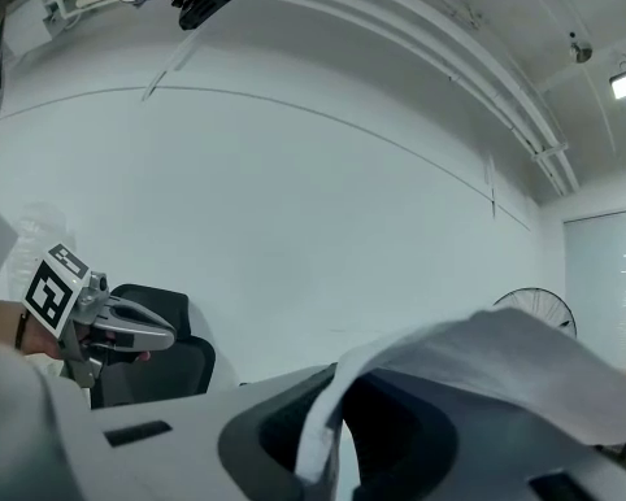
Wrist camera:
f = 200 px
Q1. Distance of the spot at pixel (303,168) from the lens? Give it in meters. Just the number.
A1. 0.949

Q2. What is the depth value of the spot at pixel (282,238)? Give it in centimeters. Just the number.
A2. 87.9

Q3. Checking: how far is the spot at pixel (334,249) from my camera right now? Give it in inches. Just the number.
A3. 36.2

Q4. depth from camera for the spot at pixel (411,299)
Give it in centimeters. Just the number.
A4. 96.7

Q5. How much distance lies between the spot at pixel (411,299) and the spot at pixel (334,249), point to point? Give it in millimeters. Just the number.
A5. 514

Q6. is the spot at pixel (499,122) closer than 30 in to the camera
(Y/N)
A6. N.

